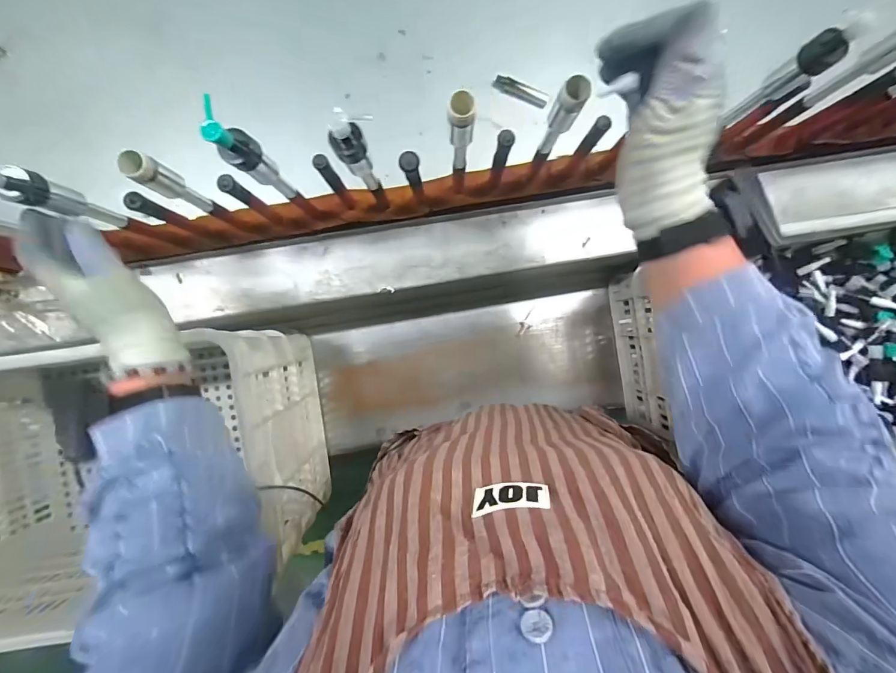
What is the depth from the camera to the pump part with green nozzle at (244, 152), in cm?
38.7
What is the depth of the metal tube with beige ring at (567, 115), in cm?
40.8
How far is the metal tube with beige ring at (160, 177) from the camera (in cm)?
40.2
